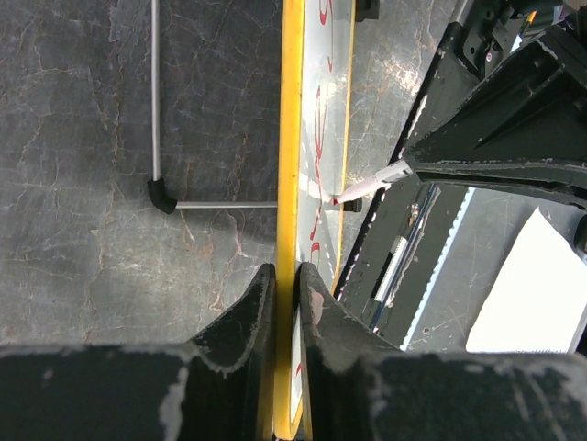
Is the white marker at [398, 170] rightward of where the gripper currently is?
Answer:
yes
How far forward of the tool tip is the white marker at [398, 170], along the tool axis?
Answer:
About 0.083 m, forward only.
